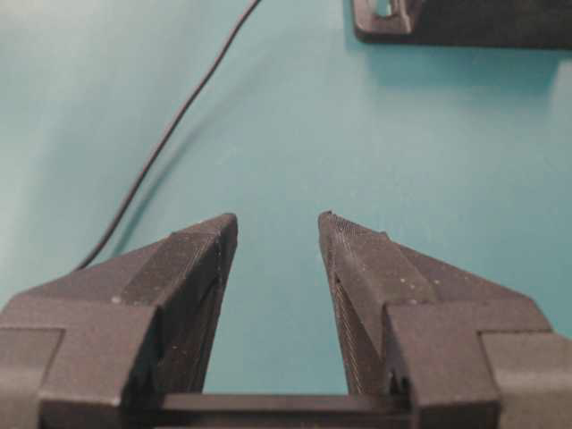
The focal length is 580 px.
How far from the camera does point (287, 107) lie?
304 mm

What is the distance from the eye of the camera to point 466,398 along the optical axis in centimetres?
6.7

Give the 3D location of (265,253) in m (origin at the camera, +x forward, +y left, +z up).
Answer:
(0.274, 0.008, -0.014)

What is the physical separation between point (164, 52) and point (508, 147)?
18.8 centimetres

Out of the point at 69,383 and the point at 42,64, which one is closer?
the point at 69,383

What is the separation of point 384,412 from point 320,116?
0.24 meters

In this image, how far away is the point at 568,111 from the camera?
30.8 centimetres

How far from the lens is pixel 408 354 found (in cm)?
7.4

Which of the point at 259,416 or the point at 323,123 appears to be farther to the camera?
the point at 323,123

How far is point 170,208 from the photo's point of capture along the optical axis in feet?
0.92

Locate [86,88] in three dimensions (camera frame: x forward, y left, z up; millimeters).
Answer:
(303, 102, 71)

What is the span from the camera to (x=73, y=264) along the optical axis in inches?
10.47

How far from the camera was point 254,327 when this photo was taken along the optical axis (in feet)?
0.86

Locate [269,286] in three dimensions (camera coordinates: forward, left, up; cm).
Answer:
(26.9, 0.6, -2.9)

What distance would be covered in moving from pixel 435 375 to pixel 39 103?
279mm

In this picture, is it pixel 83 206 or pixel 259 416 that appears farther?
pixel 83 206

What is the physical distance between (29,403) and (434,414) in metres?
0.05

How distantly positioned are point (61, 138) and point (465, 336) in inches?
10.20

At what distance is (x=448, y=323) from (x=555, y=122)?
0.870 feet

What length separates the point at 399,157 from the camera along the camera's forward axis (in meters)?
0.30

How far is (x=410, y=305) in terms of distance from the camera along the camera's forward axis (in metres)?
0.08
